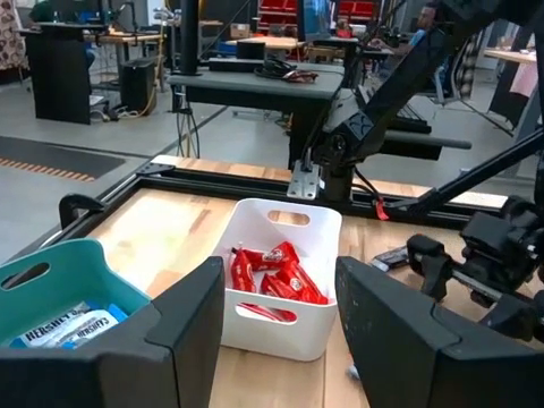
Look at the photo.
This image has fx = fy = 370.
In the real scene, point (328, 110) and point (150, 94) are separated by 3.85 m, point to point.
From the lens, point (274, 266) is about 0.47 m away.
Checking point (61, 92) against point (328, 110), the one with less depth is point (328, 110).
